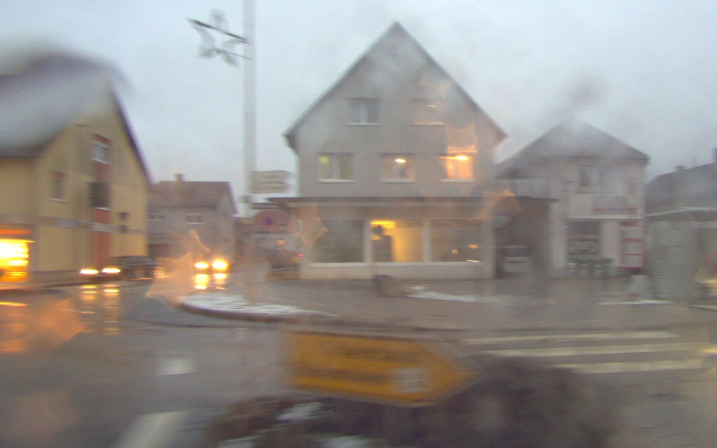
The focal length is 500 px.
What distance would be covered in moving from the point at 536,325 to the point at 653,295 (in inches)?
210

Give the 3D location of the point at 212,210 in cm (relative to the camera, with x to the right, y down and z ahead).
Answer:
(-1566, -141, 5666)

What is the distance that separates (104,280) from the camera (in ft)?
78.8

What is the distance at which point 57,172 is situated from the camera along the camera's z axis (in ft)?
95.1

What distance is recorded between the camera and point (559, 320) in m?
9.39

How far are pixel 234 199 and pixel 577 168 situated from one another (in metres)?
20.4

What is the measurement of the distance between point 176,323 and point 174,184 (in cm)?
5271

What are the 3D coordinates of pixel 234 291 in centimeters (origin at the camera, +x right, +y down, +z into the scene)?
(-358, 190, 1508)

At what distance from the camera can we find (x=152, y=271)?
25.0m

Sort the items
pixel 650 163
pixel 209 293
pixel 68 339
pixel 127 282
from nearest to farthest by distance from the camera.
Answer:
pixel 68 339, pixel 209 293, pixel 127 282, pixel 650 163

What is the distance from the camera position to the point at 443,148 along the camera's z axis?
84.1 ft

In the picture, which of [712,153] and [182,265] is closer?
[712,153]

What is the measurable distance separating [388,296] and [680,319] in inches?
282

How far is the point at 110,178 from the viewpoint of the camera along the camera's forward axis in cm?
3434

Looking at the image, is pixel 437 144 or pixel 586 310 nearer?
pixel 586 310

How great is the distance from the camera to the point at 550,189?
26.1 meters

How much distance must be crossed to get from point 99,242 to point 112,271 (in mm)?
9582

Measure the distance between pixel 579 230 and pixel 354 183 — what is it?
40.9ft

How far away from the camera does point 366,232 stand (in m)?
25.6

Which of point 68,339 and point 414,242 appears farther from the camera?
point 414,242

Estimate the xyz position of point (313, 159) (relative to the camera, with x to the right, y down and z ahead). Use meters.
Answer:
(-2.18, -3.08, 25.78)

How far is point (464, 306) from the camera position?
11.1 meters

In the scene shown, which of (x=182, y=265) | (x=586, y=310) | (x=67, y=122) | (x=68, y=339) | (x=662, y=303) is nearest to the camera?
(x=68, y=339)
